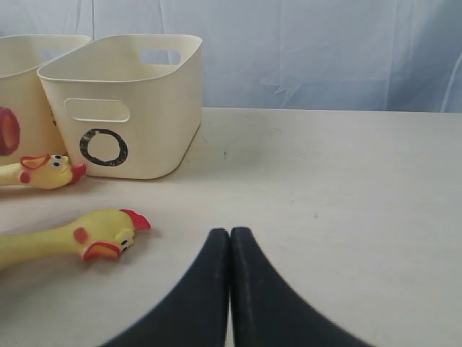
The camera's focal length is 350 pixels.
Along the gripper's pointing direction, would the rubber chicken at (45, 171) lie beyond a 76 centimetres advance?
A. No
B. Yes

A.

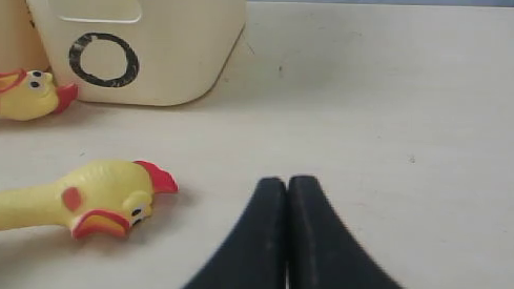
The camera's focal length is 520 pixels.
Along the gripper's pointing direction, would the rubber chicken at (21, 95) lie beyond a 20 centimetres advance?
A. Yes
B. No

A.

